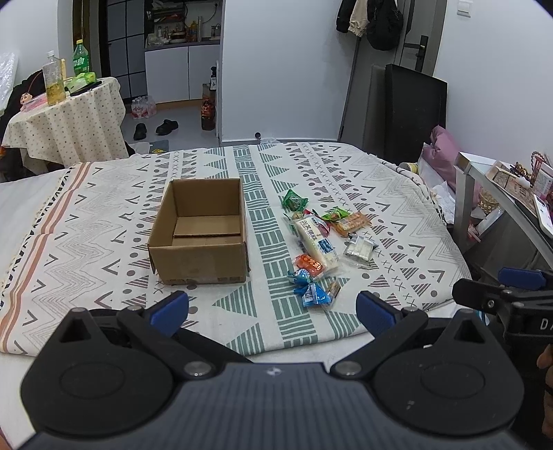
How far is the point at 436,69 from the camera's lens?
853 mm

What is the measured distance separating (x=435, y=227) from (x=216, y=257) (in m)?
0.54

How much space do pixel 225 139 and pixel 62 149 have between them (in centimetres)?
121.3

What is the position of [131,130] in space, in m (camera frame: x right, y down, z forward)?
(-1.337, -0.954, 2.043)

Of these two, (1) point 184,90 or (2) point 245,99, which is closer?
(2) point 245,99

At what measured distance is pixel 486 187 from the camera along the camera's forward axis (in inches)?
16.15

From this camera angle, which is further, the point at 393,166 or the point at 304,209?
the point at 393,166

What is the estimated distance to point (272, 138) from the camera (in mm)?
1835

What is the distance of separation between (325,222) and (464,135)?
0.84 m

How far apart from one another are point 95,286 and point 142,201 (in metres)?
0.28

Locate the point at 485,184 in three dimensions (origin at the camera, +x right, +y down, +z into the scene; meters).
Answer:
(0.463, -0.101, 0.409)

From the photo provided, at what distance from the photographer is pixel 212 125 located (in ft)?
6.63

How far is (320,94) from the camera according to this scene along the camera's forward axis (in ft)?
5.42

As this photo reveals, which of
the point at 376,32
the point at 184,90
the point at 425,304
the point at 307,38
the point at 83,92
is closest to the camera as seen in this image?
the point at 425,304

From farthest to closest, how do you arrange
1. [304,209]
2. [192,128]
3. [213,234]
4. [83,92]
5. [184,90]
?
[184,90]
[192,128]
[83,92]
[304,209]
[213,234]

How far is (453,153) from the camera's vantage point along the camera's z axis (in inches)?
27.20

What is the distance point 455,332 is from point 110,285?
506mm

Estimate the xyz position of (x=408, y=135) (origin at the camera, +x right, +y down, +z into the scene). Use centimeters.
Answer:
(53.1, -37.2, 85.9)

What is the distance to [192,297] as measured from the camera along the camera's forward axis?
0.41 meters

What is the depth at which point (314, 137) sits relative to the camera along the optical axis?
1897 mm

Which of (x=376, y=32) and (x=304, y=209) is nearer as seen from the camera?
(x=304, y=209)

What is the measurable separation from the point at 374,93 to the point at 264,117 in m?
1.02

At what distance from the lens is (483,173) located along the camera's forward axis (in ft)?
1.34
